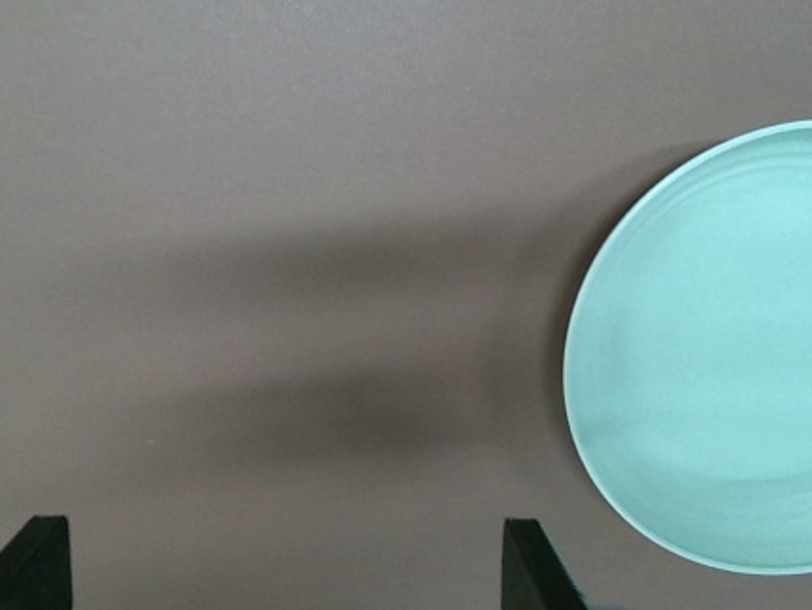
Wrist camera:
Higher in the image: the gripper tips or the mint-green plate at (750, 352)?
The mint-green plate at (750, 352).
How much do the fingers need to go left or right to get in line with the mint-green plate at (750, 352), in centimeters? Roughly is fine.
Right by 19cm.
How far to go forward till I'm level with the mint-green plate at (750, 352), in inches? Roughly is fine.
Approximately 6in.
